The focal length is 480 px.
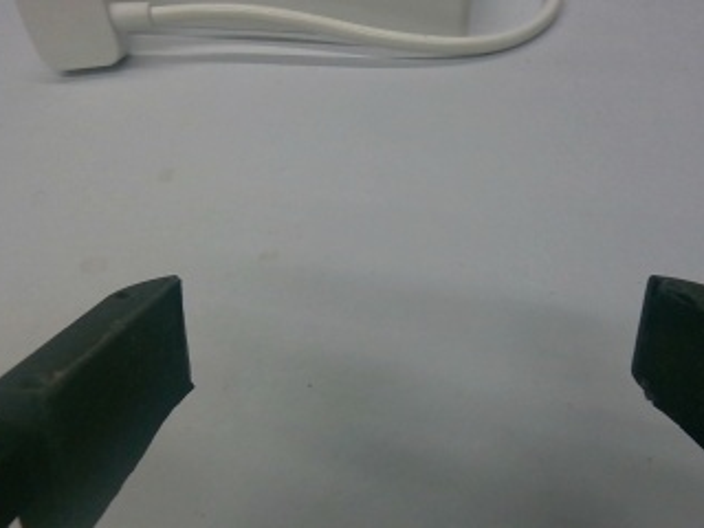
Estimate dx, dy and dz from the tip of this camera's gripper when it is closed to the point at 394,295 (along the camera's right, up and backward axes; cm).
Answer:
(0.1, -0.3, -3.2)

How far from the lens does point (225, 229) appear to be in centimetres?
16.4

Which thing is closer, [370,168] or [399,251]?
[399,251]

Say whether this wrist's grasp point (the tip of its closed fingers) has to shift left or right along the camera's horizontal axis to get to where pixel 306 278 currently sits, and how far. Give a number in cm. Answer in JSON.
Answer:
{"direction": "left", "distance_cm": 2.6}

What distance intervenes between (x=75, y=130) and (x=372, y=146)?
4.96 inches

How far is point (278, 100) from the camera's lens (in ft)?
0.67

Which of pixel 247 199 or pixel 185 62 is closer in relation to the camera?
pixel 247 199

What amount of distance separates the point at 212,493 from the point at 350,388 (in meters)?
0.04

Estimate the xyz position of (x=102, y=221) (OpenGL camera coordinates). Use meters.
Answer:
(-0.088, 0.015, -0.171)

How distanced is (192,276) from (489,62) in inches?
6.00

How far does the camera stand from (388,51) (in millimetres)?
215

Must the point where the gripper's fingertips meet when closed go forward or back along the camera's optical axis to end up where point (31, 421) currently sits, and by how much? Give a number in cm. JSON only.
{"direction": "back", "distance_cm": 5.5}

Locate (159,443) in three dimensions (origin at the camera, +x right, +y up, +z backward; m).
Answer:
(-0.050, -0.047, -0.125)

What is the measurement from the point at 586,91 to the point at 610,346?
4.47 inches

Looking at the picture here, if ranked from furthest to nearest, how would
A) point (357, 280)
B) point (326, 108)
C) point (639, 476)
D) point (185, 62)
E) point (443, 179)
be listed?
point (185, 62) > point (326, 108) > point (443, 179) > point (357, 280) > point (639, 476)

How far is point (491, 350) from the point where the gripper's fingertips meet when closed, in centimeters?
3.8

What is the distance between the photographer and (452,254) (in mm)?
151

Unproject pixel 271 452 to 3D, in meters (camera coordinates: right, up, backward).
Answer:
(-0.020, -0.048, -0.121)

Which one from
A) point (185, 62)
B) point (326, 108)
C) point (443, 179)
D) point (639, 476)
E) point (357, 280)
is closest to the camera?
point (639, 476)

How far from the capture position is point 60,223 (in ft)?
0.57

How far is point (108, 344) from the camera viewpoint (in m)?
0.07

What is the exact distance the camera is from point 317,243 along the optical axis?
15.8cm

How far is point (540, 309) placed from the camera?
13.7cm

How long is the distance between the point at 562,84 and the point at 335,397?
157 mm

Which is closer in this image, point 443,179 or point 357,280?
point 357,280

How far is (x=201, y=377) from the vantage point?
13.4 centimetres

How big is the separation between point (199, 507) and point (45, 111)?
18.7 centimetres
